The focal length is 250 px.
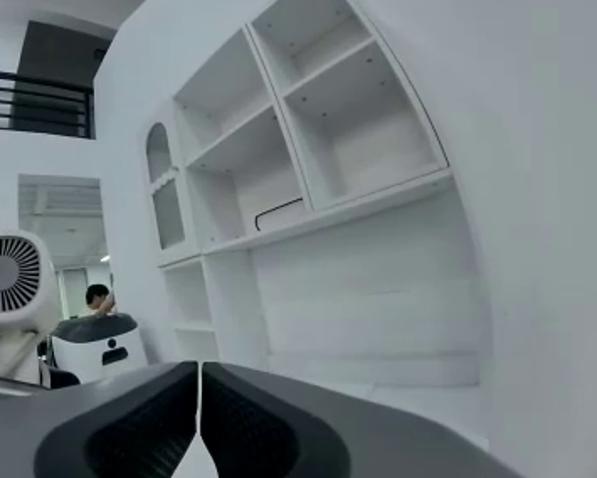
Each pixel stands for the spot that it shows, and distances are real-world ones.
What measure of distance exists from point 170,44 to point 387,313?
5.887ft

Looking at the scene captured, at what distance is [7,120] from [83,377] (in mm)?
2606

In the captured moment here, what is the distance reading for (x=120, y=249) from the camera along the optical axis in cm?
164.7

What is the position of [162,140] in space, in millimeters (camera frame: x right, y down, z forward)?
(-531, -416, 894)

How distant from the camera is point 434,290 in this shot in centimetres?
71.0

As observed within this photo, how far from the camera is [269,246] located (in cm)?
96.3

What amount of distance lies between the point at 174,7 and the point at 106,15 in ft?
8.445

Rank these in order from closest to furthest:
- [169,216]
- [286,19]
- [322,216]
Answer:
1. [322,216]
2. [286,19]
3. [169,216]

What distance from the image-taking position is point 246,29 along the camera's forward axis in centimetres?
65.3

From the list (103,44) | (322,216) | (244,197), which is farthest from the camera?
(103,44)

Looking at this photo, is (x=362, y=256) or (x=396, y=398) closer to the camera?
(x=396, y=398)

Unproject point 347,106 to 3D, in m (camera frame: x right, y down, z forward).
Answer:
(0.164, -0.392, 0.755)

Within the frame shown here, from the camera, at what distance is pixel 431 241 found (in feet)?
2.342

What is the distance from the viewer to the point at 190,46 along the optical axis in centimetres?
112.4

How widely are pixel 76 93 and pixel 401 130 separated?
3.316 m

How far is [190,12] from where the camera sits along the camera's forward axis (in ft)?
3.643

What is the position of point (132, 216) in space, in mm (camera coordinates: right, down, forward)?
(-1155, -171, 1522)

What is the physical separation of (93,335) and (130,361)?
0.922 ft

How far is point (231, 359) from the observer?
0.794 metres

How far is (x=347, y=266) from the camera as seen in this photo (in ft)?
2.715

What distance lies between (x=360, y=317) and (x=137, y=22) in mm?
2592

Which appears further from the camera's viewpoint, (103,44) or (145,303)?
(103,44)
